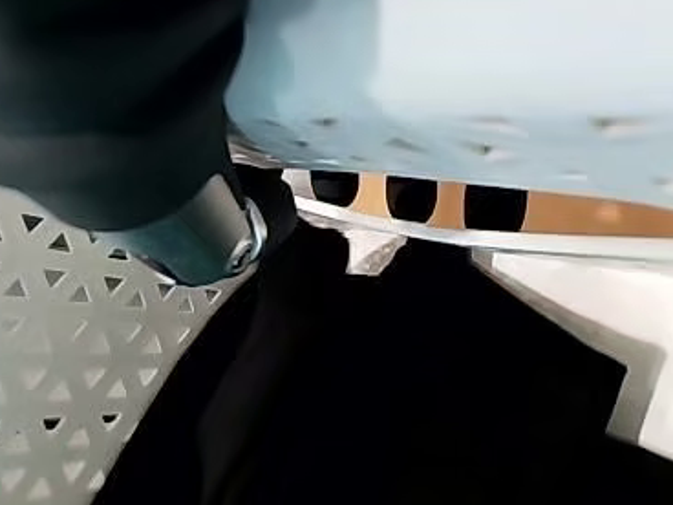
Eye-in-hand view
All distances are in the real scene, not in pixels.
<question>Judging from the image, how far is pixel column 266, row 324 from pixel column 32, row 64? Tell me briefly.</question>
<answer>The distance is about 160 millimetres.</answer>
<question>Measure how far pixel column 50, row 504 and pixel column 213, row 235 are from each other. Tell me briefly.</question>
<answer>Best guess: 140 millimetres.</answer>
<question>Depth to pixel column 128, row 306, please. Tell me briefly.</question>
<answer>Looks like 193 millimetres.</answer>
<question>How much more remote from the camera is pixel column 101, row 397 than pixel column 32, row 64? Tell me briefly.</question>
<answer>Looks like 138 millimetres.</answer>
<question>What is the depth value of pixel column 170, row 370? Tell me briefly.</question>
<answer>Around 205 millimetres.</answer>
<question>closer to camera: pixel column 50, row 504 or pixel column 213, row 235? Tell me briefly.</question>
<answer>Pixel column 213, row 235 is nearer.</answer>
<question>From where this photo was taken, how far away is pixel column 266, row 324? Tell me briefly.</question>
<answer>Approximately 209 millimetres.</answer>
